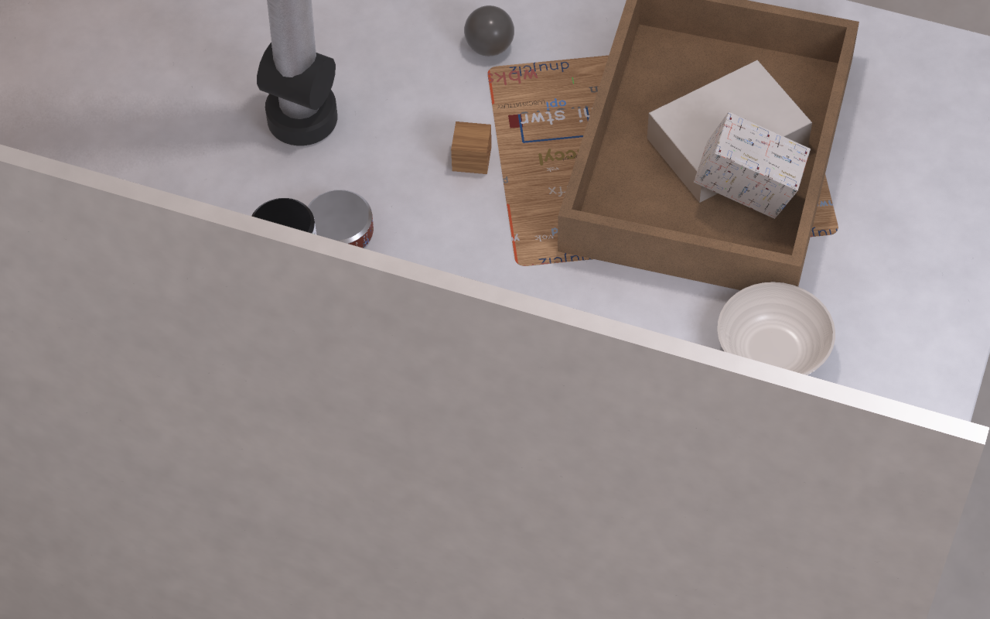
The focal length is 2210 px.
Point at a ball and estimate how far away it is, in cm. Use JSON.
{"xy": [489, 30], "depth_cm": 288.6}
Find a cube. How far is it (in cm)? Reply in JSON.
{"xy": [471, 148], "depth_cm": 279.5}
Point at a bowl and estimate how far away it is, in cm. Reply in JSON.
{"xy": [777, 326], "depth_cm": 268.7}
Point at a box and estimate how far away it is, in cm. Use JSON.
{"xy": [752, 165], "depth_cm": 268.6}
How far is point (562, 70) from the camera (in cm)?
292.2
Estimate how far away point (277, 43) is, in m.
2.733
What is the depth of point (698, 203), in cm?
279.4
